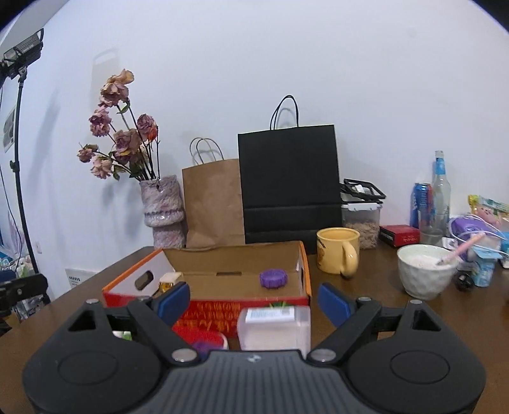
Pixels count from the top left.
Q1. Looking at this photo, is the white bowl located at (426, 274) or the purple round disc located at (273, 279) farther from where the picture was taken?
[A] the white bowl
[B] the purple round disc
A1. [B]

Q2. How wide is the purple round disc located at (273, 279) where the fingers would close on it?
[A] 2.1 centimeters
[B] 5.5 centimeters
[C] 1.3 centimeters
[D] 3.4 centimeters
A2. [B]

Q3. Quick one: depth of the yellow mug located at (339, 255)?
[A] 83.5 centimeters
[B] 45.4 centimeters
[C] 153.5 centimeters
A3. [B]

